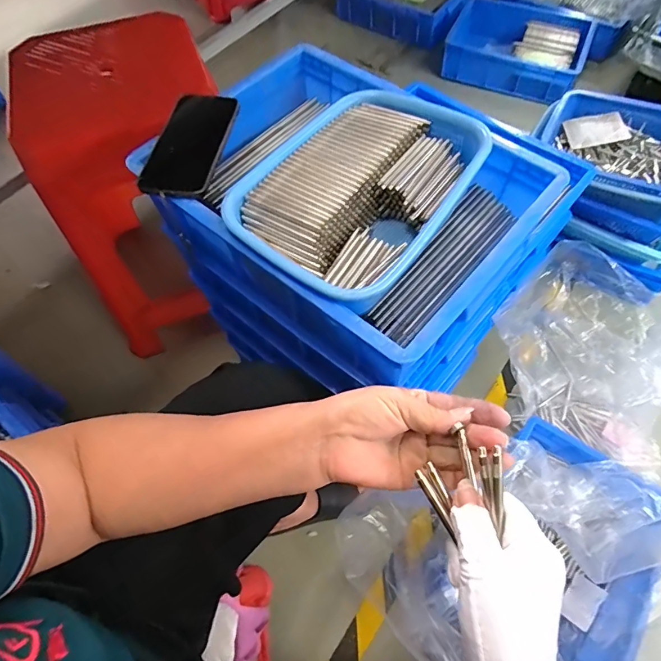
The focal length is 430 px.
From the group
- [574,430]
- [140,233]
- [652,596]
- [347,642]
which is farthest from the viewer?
[140,233]

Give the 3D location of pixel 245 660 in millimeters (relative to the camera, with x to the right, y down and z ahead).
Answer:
(-99, 384, 488)

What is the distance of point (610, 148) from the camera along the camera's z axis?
2.838 feet

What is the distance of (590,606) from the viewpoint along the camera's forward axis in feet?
2.18

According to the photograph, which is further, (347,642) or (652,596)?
(347,642)

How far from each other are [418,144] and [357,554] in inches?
25.24

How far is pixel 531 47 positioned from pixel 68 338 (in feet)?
5.02

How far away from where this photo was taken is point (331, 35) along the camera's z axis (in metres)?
1.44

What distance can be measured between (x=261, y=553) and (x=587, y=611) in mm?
553

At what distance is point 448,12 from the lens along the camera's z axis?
4.726 feet

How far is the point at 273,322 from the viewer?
2.048 ft

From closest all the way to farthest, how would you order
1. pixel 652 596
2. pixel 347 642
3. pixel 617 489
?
pixel 617 489, pixel 652 596, pixel 347 642

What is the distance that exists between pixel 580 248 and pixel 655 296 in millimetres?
202

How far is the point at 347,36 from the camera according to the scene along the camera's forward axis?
1438 mm

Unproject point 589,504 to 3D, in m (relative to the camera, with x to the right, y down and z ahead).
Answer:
(0.311, 0.209, 0.498)

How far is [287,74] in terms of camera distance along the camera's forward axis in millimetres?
599

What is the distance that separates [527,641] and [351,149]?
1.595ft

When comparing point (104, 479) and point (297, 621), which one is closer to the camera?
point (104, 479)

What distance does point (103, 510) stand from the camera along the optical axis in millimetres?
320

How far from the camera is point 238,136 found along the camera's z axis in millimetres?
588

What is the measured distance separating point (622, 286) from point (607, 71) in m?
0.95

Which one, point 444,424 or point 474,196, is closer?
point 444,424

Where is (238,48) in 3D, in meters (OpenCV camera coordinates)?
(-0.279, -0.862, 1.371)
